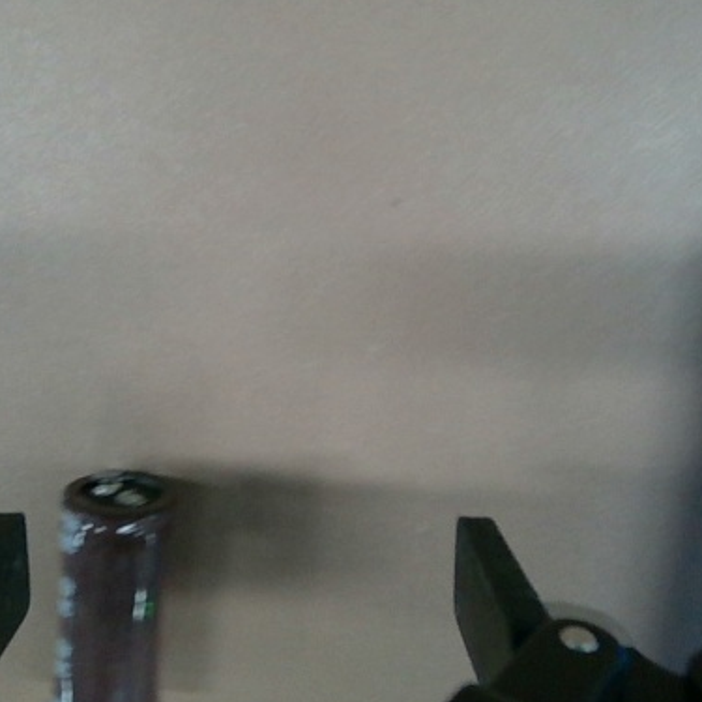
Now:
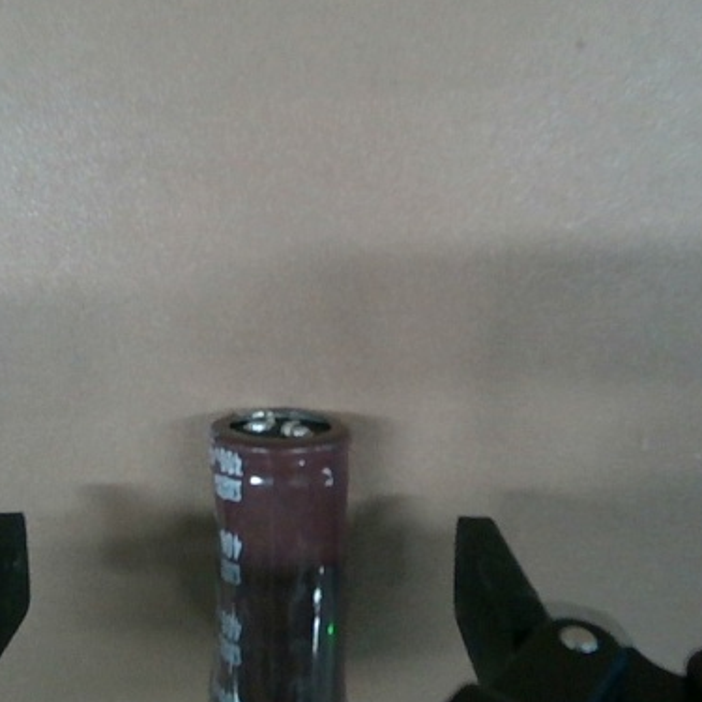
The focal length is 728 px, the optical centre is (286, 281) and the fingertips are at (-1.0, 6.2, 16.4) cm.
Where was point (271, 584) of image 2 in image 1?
[95, 621]
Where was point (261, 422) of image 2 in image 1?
[107, 485]
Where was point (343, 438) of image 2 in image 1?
[169, 507]
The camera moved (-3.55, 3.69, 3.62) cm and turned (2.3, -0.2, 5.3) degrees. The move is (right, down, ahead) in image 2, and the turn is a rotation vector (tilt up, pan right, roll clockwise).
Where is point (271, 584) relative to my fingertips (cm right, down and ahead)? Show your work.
Match in image 1: (95, 621)
Lens distortion: small
Without the rotation = (95, 621) rotated by (-2.3, 0.2, -5.3) degrees = (128, 674)
Disparity in x = 128 - 271 = -143 px
Pixels from centre = 128 - 286 = -158 px
Depth = (focal length * move right - pixels from centre * move ahead) / disparity = (728 * (-3.55) - (-158) * 3.62) / (-143) = (-2584.4 - (-571.96)) / (-143) = -2012.44 / (-143) = 14.1 cm
Right of the camera = (x - centre x) * depth / focal length = (271 - 286) * 14.1 / 728 = -0.3 cm
Down from the camera = (y - centre y) * depth / focal length = (584 - 281) * 14.1 / 728 = 5.9 cm
Offset = (right, down, depth) - fingertips = (-0.3, 5.9, 14.1) - (-1.0, 6.2, 16.4) = (0.7, -0.3, -2.3) cm
Between the fingers? yes
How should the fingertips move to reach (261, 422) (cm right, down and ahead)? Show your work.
Match in image 1: (107, 485)
Lens distortion: small
Without the rotation = (107, 485) rotated by (-2.3, 0.2, -5.3) degrees = (129, 533)
Disparity in x = 129 - 261 = -132 px
Pixels from centre = 129 - 286 = -157 px
Depth = (focal length * move right - pixels from centre * move ahead) / disparity = (728 * (-3.55) - (-157) * 3.62) / (-132) = (-2584.4 - (-568.34)) / (-132) = -2016.06 / (-132) = 15.3 cm
Right of the camera = (x - centre x) * depth / focal length = (261 - 286) * 15.3 / 728 = -0.5 cm
Down from the camera = (y - centre y) * depth / focal length = (422 - 281) * 15.3 / 728 = 3.0 cm
Offset = (right, down, depth) - fingertips = (-0.5, 3.0, 15.3) - (-1.0, 6.2, 16.4) = (0.5, -3.2, -1.1) cm
Between the fingers? no
